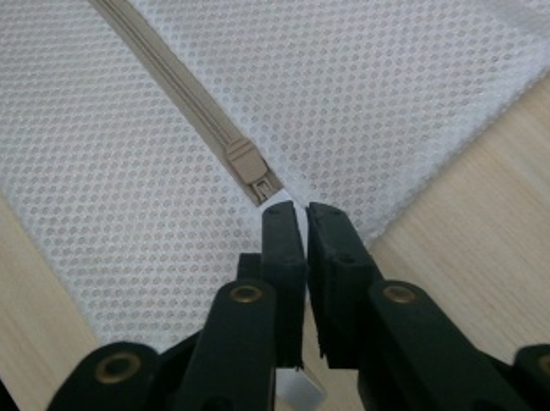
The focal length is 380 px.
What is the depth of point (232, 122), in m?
0.147
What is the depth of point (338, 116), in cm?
14.5
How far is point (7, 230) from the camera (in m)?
0.147
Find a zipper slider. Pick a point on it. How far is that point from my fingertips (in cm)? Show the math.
Where the fingertips would meet: at (298, 232), depth ≈ 11.2 cm
Zipper slider: at (246, 162), depth ≈ 14.3 cm
Ahead = object depth − fingertip depth = 14.3 − 11.2 = 3.1 cm
Right of the fingertips ≈ -1.7 cm
Down from the fingertips ≈ -2.4 cm
Total distance = √(ahead² + right² + down²) = √(3.1² + (-1.7)² + (-2.4)²) = 4.3 cm
